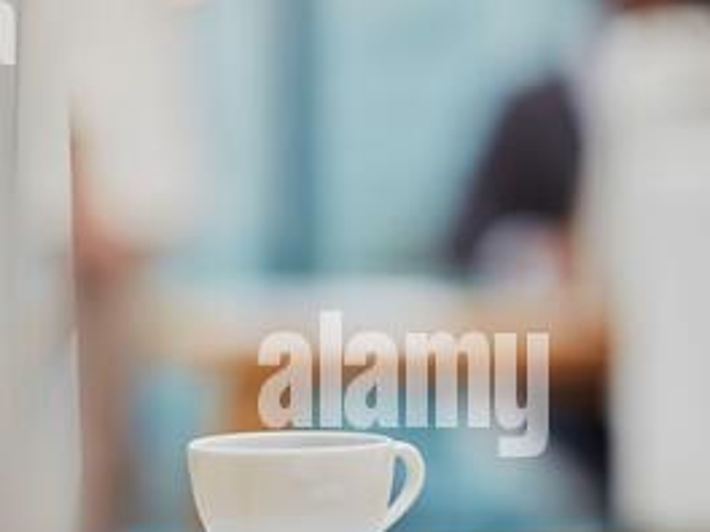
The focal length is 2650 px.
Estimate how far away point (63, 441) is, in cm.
122.1
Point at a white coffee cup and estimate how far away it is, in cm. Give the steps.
Location: (299, 501)
Edges: (197, 506), (420, 490)
Apparent size = sqrt((420 - 197)**2 + (506 - 490)**2) = 224 px
Real size ~ 10.4 cm
Depth = focal length * real size / apparent size = 2650 * 10.4 / 224 = 123.0 cm
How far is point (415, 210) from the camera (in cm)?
182.0
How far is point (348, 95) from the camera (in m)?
1.761
